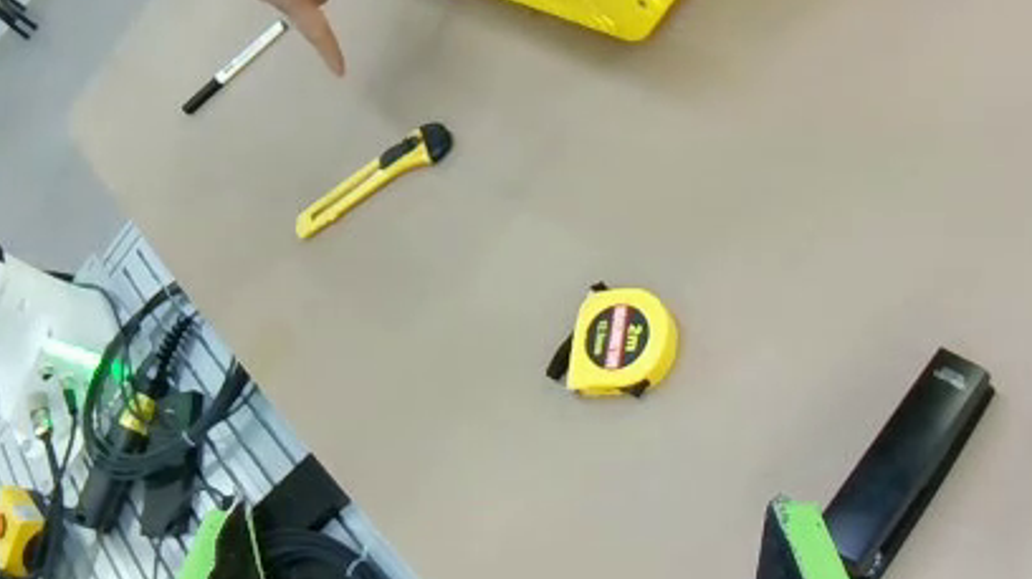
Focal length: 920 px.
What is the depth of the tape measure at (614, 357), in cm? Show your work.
Real size ≈ 6.6 cm
Opposite edges: (594, 396), (649, 291)
Apparent size = √((649 − 594)² + (396 − 291)²) = 119 px
Depth = focal length × real size / apparent size = 920 × 6.6 / 119 = 51.0 cm
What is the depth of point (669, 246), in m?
0.537
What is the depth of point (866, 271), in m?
0.466
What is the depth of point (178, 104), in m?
0.912
